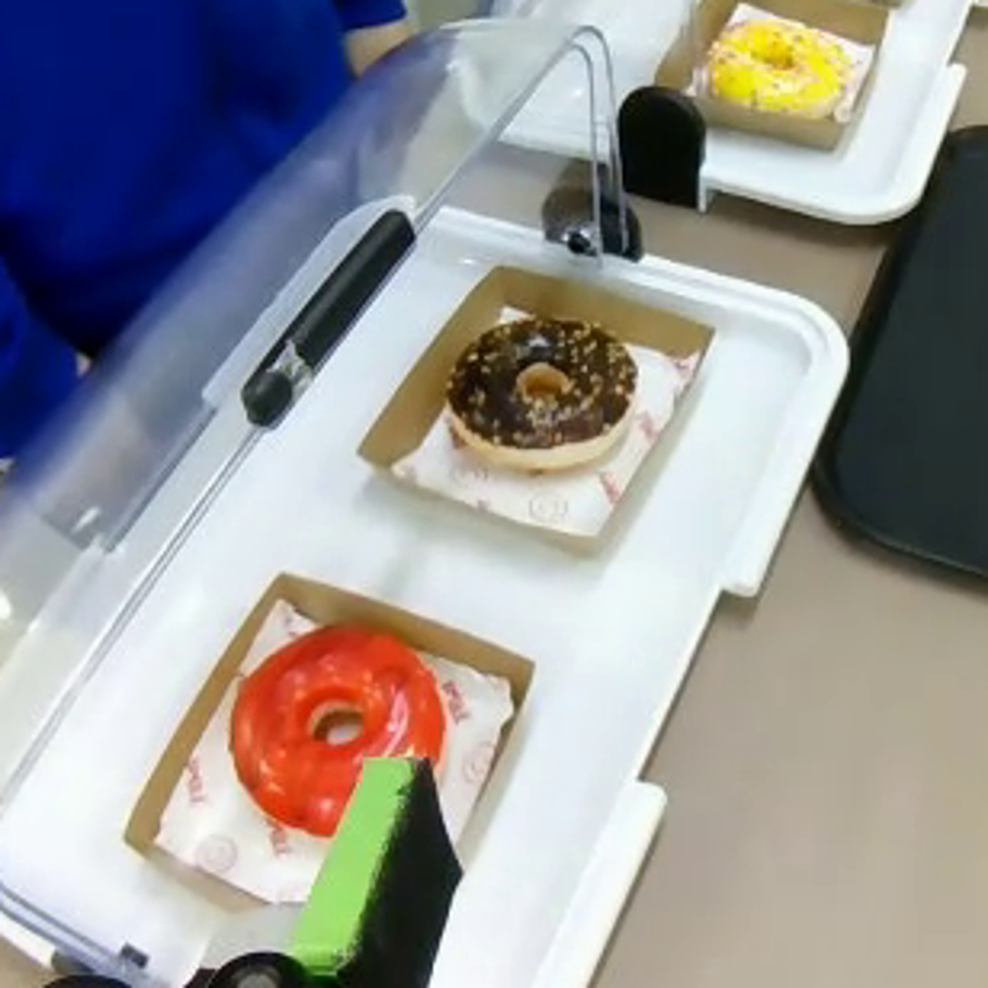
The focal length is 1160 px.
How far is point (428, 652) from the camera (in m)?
0.490
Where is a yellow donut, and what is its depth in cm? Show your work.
Position in the image: (771, 68)
Edges: (706, 59), (840, 76)
Size in pixels = sqrt((840 - 706)^2 + (76 - 59)^2) = 135 px
Physical size: about 8.9 cm
Distance = focal length * physical size / size in pixels = 1160 * 8.9 / 135 = 76.5 cm
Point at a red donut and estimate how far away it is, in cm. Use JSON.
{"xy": [335, 720], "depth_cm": 45.8}
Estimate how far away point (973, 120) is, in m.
0.758
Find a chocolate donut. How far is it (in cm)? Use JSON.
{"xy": [540, 392], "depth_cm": 57.0}
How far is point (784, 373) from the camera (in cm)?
60.2
